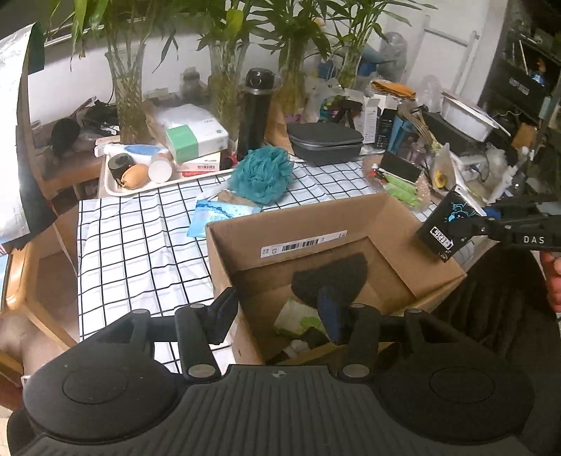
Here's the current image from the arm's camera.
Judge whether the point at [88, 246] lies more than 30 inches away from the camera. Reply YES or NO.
NO.
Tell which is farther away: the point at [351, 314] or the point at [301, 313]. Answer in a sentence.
Of the point at [351, 314] and the point at [301, 313], the camera is farther from the point at [301, 313].
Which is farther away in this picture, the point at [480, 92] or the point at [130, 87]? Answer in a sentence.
Between the point at [480, 92] and the point at [130, 87], the greater distance from the camera belongs to the point at [480, 92].
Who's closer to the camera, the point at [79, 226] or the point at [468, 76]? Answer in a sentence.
Between the point at [79, 226] and the point at [468, 76], the one closer to the camera is the point at [79, 226].
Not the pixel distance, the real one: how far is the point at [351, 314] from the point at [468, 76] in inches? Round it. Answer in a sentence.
The actual distance between the point at [351, 314] and the point at [468, 76] is close to 57 inches.
